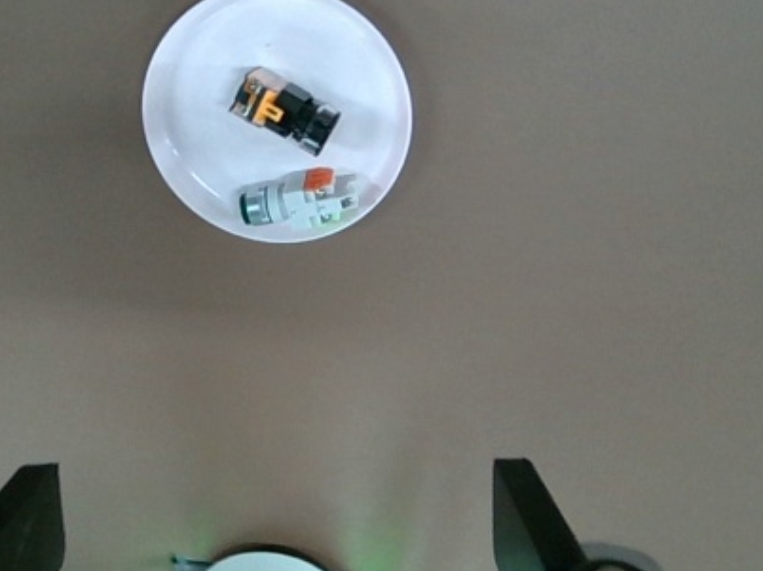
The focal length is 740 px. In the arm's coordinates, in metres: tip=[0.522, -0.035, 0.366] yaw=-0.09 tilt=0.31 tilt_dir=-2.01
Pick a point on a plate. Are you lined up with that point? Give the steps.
Plate: pixel (289, 29)
Spot straight below the gripper: (361, 83)
Gap right in the picture ≈ -0.049 m
Gap up in the picture ≈ 0.037 m
Picture right, in the arm's axes = (cos(yaw), sin(yaw)) = (cos(-0.09), sin(-0.09)) = (0.996, -0.090)
Picture up, in the arm's axes = (-sin(yaw), cos(yaw)) = (0.090, 0.996)
Move = gap right * picture right + gap up * picture up = -0.049 * (0.996, -0.090) + 0.037 * (0.090, 0.996) = (-0.045, 0.041) m
Goal = tip + move = (0.522, -0.035) + (-0.045, 0.041) = (0.477, 0.006) m
Length of the move = sqrt((-0.045)^2 + 0.041^2) = 0.061 m
Lined up (within 0.02 m)? 0.061 >= 0.02, so no
